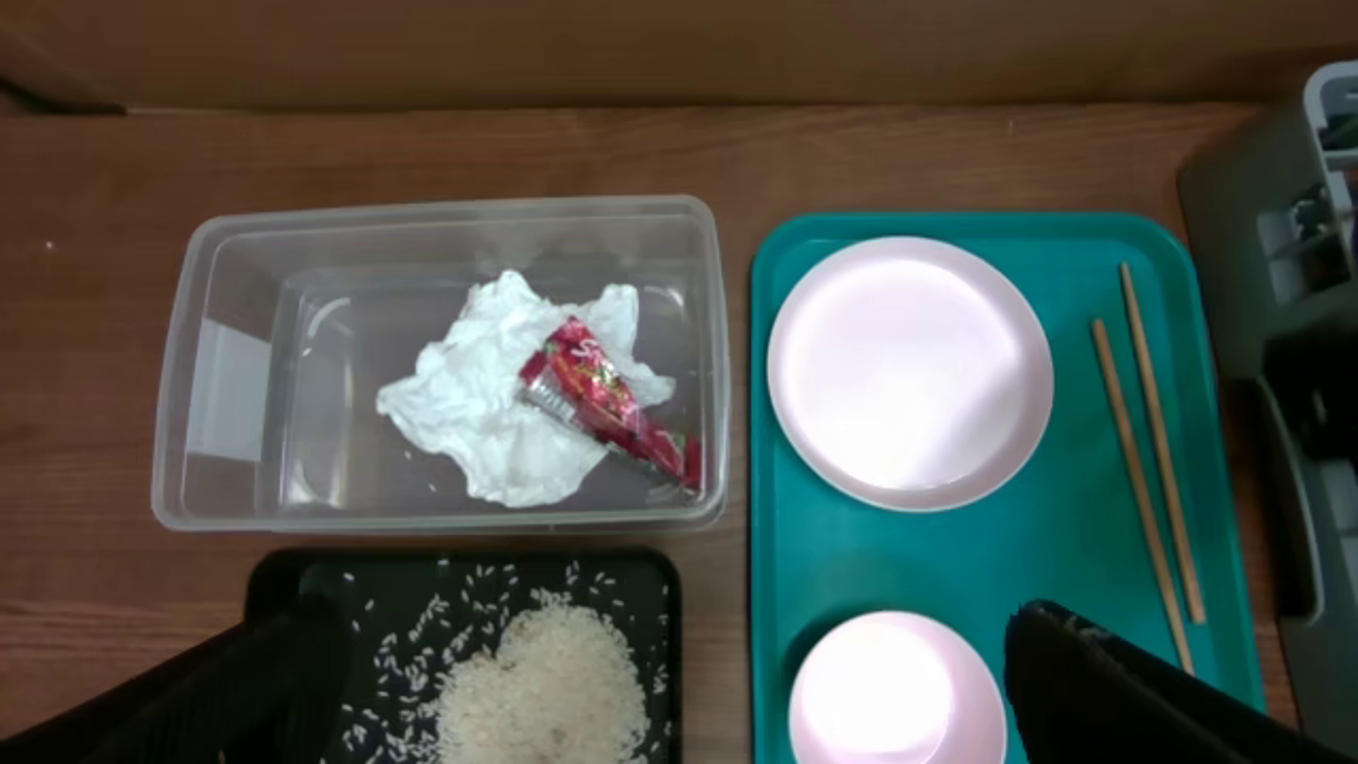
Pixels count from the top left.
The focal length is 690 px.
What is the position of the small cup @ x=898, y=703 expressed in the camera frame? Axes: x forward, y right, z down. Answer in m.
[0.421, 0.133, 0.196]
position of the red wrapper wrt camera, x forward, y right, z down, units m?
[0.428, -0.064, 0.004]
